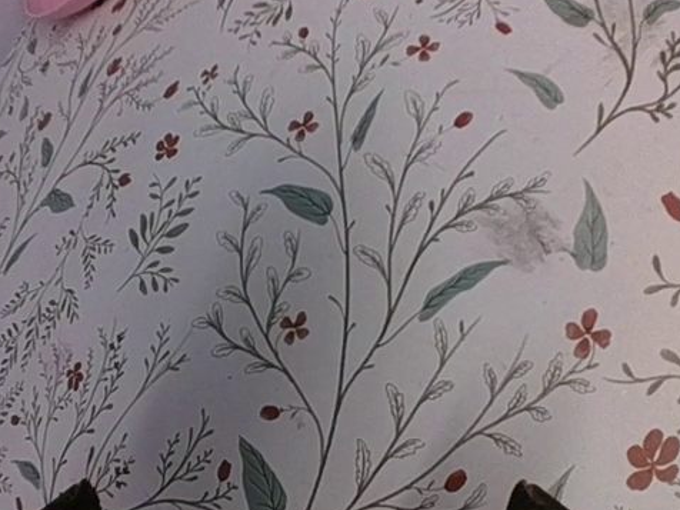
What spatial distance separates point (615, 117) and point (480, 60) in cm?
5.9

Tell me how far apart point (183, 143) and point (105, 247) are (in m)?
0.07

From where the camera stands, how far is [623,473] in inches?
4.82

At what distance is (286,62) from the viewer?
223 mm

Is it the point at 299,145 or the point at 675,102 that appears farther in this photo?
the point at 299,145

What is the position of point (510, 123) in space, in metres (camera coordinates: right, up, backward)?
(0.064, 0.049, -0.171)

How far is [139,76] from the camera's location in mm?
269

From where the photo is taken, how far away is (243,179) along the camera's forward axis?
0.689ft

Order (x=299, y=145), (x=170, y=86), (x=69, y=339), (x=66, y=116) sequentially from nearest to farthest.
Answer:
(x=299, y=145), (x=69, y=339), (x=170, y=86), (x=66, y=116)

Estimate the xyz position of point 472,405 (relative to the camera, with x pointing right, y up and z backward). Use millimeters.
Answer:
(43, -48, -148)

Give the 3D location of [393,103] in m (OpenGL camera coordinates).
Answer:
(0.022, 0.062, -0.193)

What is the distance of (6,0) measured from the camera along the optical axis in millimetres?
380

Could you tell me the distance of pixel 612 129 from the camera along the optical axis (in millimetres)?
155

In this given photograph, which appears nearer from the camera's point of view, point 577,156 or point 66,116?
point 577,156

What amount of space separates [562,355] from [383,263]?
70mm

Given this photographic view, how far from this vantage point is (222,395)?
0.18 m

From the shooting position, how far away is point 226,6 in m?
0.26

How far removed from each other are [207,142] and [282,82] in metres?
0.05

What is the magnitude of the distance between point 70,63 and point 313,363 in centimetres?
30.8

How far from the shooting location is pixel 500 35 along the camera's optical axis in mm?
184

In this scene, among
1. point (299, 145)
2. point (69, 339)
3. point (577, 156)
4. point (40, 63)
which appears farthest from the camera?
point (40, 63)

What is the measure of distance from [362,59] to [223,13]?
10.6cm

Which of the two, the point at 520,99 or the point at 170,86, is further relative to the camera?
the point at 170,86
